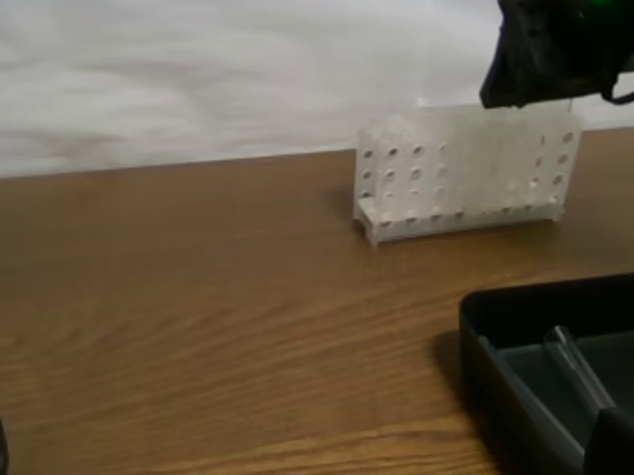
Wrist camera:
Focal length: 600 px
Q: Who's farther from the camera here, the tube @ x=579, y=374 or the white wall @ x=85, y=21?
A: The white wall.
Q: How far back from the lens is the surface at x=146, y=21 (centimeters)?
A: 54.3 cm.
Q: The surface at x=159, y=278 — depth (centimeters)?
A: 44.3 cm.
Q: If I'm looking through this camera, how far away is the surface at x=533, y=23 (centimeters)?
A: 35.9 cm.
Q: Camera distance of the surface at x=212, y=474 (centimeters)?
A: 29.9 cm.
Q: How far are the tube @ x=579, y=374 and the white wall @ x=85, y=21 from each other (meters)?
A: 0.490 m.
